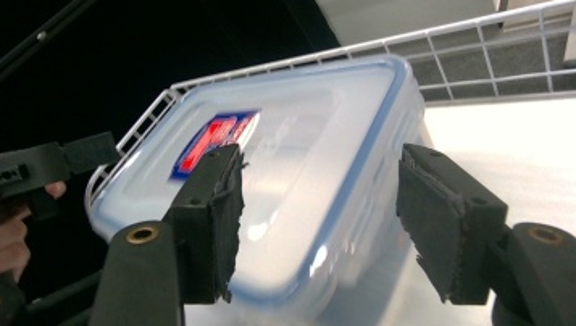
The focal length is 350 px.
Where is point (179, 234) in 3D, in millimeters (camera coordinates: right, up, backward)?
(-22, -15, -72)

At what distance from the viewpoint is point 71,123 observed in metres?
1.064

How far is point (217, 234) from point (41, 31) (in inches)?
47.00

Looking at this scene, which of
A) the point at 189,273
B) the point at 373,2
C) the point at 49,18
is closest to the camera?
the point at 189,273

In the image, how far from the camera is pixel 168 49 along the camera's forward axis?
1237 millimetres

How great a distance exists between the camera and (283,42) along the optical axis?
1347mm

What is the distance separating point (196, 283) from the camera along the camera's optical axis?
0.072m

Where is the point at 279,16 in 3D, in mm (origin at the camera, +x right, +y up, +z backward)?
(-29, 534, -1263)

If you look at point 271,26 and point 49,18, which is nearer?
point 49,18

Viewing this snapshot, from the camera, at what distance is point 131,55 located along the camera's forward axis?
3.795ft

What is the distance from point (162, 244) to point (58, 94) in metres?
1.189

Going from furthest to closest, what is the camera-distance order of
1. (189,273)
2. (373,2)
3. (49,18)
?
(373,2)
(49,18)
(189,273)

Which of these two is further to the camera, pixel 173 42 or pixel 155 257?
pixel 173 42

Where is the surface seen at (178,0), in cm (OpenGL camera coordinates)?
(-39.0, 57.8, -122.8)

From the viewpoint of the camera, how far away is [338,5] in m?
1.626

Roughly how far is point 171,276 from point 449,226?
0.055m

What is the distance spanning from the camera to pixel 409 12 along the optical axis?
1516 mm

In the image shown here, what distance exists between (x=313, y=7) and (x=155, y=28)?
0.780 m

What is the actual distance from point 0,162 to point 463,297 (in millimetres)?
238

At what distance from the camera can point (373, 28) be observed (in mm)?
1654

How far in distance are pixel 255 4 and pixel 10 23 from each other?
736 mm

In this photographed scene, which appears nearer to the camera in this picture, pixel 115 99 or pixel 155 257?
pixel 155 257

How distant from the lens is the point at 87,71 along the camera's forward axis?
1075mm
